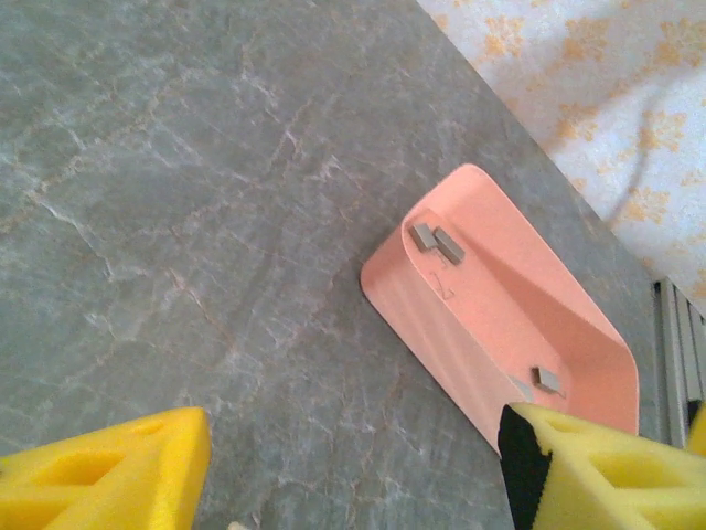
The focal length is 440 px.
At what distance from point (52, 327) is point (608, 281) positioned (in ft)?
1.598

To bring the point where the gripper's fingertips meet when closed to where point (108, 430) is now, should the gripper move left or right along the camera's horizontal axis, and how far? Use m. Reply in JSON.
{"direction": "left", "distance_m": 0.045}

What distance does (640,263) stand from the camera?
548 mm

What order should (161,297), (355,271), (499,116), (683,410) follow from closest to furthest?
1. (161,297)
2. (355,271)
3. (683,410)
4. (499,116)

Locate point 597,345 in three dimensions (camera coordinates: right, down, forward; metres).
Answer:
(0.174, 0.055, 0.300)

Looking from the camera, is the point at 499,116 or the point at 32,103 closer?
the point at 32,103

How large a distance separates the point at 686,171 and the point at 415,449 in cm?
52.7

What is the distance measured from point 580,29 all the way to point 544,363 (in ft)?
1.373

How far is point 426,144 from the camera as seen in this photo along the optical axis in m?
0.360

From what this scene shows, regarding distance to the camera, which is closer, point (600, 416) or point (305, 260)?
point (305, 260)

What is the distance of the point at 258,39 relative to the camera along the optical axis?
0.952 feet

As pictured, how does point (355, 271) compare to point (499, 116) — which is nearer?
point (355, 271)

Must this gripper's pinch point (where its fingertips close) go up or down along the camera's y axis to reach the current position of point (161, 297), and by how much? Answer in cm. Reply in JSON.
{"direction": "up", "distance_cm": 2.2}

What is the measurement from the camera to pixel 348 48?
0.359 meters

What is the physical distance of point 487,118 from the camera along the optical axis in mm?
470

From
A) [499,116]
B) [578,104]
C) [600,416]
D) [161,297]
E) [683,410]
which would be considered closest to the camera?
[161,297]

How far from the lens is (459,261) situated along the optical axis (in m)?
0.291

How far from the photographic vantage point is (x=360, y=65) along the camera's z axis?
0.356 meters

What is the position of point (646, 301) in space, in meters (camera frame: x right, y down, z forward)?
(0.345, 0.041, 0.495)

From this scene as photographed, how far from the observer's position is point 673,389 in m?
0.407

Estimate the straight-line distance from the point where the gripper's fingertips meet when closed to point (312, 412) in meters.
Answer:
0.096

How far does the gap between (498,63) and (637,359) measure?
0.394 m

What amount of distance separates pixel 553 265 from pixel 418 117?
170 mm

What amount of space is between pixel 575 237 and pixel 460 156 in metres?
0.171

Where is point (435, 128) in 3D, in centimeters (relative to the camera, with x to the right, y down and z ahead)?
(7.7, -12.1, 38.2)

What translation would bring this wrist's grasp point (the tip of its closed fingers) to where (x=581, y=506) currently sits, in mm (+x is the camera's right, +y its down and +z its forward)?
(31, -2, -34)

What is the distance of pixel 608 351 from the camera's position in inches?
11.64
